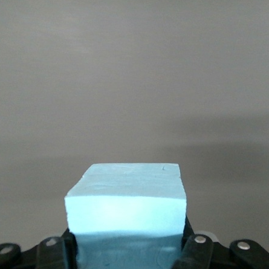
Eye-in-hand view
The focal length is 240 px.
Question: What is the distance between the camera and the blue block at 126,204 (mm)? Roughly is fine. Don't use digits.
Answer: One hundred twelve millimetres.

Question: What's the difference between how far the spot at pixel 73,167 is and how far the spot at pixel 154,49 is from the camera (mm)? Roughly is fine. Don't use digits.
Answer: Fifty-nine millimetres.

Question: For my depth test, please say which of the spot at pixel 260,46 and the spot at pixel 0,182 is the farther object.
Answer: The spot at pixel 0,182.

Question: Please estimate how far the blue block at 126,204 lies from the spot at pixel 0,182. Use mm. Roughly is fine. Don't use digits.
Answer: Three hundred ninety-five millimetres.

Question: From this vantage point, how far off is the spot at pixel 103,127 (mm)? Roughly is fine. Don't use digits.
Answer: Three hundred eighty-two millimetres.

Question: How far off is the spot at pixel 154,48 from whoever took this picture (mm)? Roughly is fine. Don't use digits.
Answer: Three hundred forty-five millimetres.

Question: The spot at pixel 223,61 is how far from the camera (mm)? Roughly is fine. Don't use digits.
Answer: Three hundred forty millimetres.

